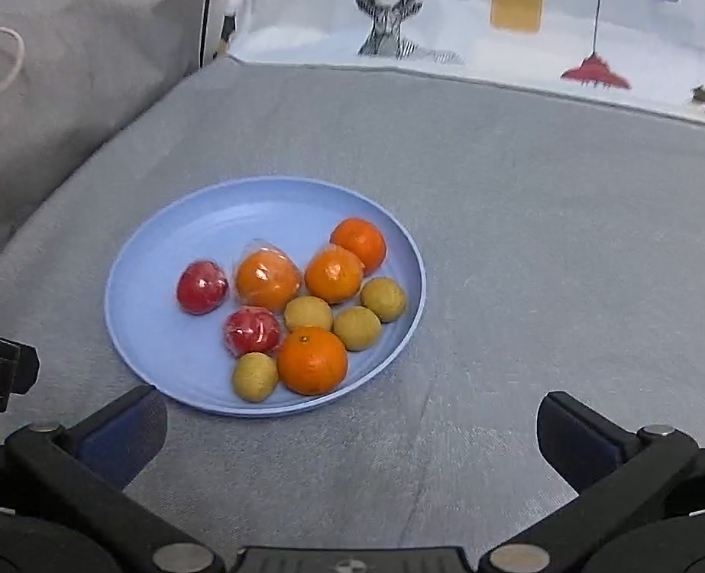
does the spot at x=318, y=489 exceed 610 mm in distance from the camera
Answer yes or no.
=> No.
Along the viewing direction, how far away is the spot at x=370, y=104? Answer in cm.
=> About 53.8 cm.
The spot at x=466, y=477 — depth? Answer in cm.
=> About 27.7 cm.
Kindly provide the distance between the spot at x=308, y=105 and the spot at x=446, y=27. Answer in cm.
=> About 22.0 cm.
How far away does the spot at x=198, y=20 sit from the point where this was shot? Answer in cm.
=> About 53.1 cm.
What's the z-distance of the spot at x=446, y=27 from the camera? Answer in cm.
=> About 62.5 cm.
